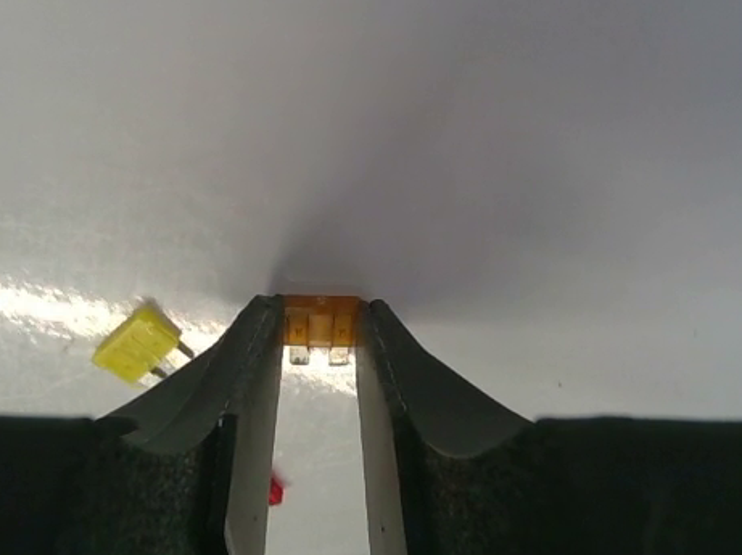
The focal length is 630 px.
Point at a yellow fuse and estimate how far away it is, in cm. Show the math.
Location: (145, 337)
Edge pixels: (117, 327), (155, 365)
Apparent size = √((155 − 117)² + (365 − 327)²) = 54 px
Real size ≈ 1.3 cm
Distance = focal length × real size ÷ apparent size = 630 × 1.3 ÷ 54 = 15.2 cm
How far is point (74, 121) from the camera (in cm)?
13.5
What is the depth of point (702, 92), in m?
0.134
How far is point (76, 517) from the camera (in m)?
0.033
